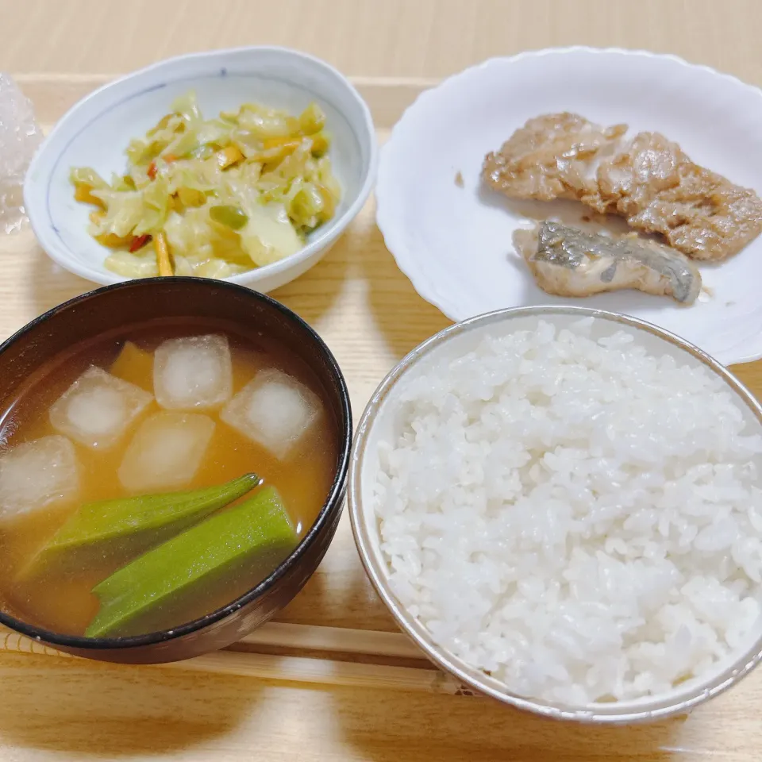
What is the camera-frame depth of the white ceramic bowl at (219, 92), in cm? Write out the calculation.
Opposite edges: (26, 171), (375, 171)
Real size across the line of sight ≈ 14.3 cm
Size in pixels = 375 - 26 = 349 px
Focal length ≈ 790 px
Distance = focal length * real size / size in pixels = 790 * 14.3 / 349 = 32.4 cm
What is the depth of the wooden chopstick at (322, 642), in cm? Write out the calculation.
Opposite edges: (244, 638), (424, 653)
Real size across the line of sight ≈ 4.9 cm
Size in pixels = sqrt((424 - 244)^2 + (653 - 638)^2) = 181 px
Distance = focal length * real size / size in pixels = 790 * 4.9 / 181 = 21.4 cm
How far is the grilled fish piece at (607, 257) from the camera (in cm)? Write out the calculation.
Opposite edges: (516, 251), (701, 284)
Real size across the line of sight ≈ 6.7 cm
Size in pixels = sqrt((701 - 516)^2 + (284 - 251)^2) = 188 px
Distance = focal length * real size / size in pixels = 790 * 6.7 / 188 = 28.2 cm
